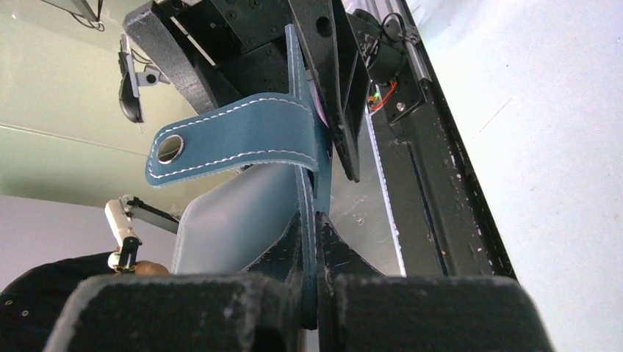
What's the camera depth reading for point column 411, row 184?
46.7 cm
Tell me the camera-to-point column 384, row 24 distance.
54.3 cm
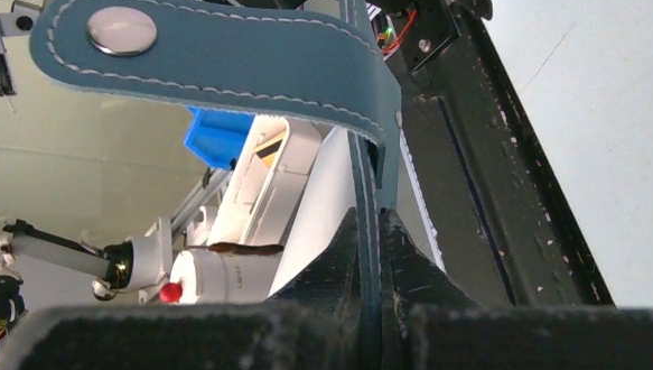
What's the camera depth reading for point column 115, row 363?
3.4 cm
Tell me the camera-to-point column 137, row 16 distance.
8.5 cm
